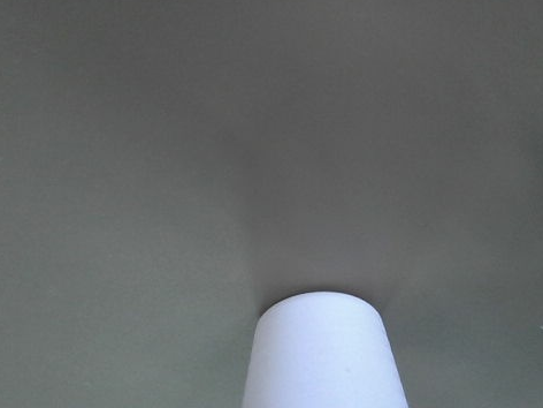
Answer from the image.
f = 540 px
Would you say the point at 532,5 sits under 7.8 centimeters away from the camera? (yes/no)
No
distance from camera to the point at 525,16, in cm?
13.7
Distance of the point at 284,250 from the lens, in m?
0.209
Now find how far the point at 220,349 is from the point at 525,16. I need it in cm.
20.1
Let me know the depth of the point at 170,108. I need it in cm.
16.0
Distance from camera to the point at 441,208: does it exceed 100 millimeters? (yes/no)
Yes
